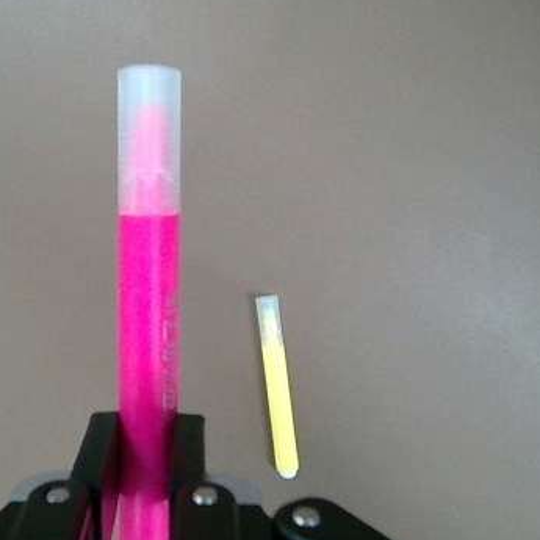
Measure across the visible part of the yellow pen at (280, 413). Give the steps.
Physical span ≈ 13.5 cm
Endpoints: (266, 296), (288, 478)
Span in pixels = √((288 − 266)² + (478 − 296)²) = 183 px
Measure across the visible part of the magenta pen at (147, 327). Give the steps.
Physical span ≈ 1.4 cm
Endpoints: (118, 327), (179, 328)
Span in pixels = √((179 − 118)² + (328 − 327)²) = 61 px
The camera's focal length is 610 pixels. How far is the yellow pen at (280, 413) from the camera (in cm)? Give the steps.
Distance = focal length × physical span / span in pixels = 610 × 13.5 / 183 = 45.0 cm
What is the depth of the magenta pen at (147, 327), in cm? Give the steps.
Distance = focal length × physical span / span in pixels = 610 × 1.4 / 61 = 14.0 cm
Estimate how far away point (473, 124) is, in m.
0.420
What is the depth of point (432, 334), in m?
0.433
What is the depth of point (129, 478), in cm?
14.2
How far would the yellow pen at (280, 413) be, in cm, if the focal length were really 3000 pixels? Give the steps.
Distance = focal length × physical span / span in pixels = 3000 × 13.5 / 183 = 221.3 cm
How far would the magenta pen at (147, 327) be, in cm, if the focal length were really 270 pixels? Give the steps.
Distance = focal length × physical span / span in pixels = 270 × 1.4 / 61 = 6.2 cm
